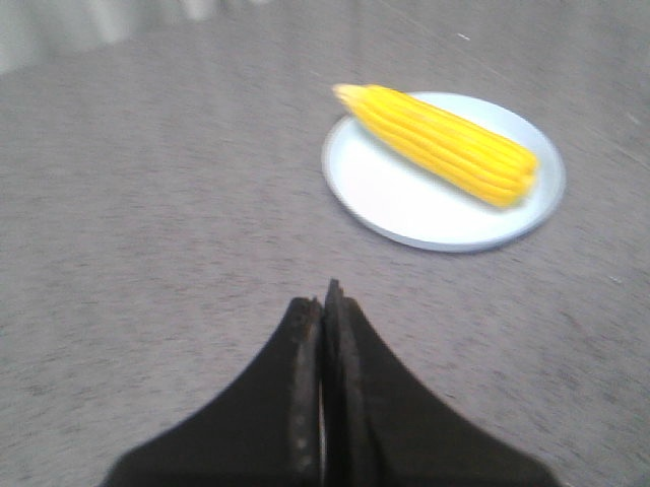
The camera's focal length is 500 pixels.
(1) how far away is the point at (x=619, y=99) from the camera in this shot
Use a full sentence.
Solution: The range from the camera to the point at (x=619, y=99) is 47.0 centimeters.
(2) What's farther from the viewpoint: the point at (x=274, y=237) or the point at (x=125, y=371)? Use a full sentence.
Solution: As for the point at (x=274, y=237) and the point at (x=125, y=371), the farther away is the point at (x=274, y=237).
(3) Who is nearer to the camera, the point at (x=371, y=390) or the point at (x=84, y=309)? Use a full sentence.
Solution: When the point at (x=371, y=390) and the point at (x=84, y=309) are compared by distance to the camera, the closer is the point at (x=371, y=390).
(4) Length of the straight line joining the point at (x=519, y=153) and the point at (x=371, y=390)? Use a full sentence.
Solution: The segment joining the point at (x=519, y=153) and the point at (x=371, y=390) has a length of 31.5 centimeters.
(5) Is the camera more than 20 centimeters away from the point at (x=121, y=270)? Reply YES or NO.
Solution: YES.
(6) What's the range from the camera to the point at (x=519, y=153)? Use a full sentence.
Solution: From the lens, the point at (x=519, y=153) is about 35.6 centimeters away.
(7) how far apart the point at (x=274, y=237) and the point at (x=121, y=270)
Use a full sentence.
Solution: The Euclidean distance from the point at (x=274, y=237) to the point at (x=121, y=270) measures 11.3 centimeters.
